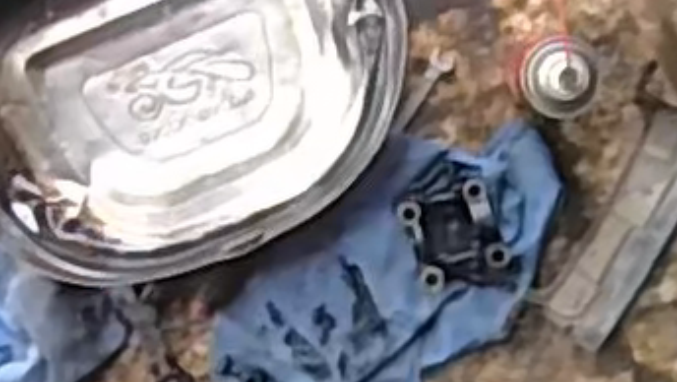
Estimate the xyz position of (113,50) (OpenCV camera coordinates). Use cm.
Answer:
(-18.8, -11.7, 109.7)

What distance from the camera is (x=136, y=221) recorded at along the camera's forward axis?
3.481ft

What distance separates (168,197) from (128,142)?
66 millimetres

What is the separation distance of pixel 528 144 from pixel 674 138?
0.12 metres

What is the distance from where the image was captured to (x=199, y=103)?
110.3 centimetres

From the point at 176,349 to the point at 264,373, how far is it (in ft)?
0.25

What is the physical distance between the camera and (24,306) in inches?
42.75

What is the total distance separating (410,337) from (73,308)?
10.98 inches

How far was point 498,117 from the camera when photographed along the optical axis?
3.595 ft

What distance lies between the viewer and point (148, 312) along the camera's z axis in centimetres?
110.7

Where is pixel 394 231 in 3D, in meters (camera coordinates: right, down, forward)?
(0.046, 0.033, 1.094)

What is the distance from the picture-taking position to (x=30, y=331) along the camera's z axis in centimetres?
107.2

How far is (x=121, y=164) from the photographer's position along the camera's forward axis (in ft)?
3.62

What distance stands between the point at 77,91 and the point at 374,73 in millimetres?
251

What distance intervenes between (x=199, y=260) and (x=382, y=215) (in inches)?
6.18

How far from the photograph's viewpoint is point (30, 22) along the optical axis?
1.09 meters

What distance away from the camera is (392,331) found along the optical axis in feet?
3.63

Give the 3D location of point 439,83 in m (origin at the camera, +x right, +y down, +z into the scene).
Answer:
(0.084, -0.089, 1.094)
